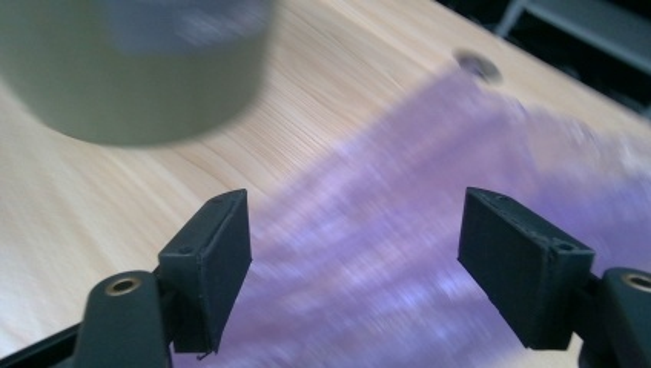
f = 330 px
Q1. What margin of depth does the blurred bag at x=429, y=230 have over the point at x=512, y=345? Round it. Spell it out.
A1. three centimetres

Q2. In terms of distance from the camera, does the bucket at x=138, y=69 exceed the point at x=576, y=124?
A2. no

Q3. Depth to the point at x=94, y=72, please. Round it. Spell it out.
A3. fifteen centimetres

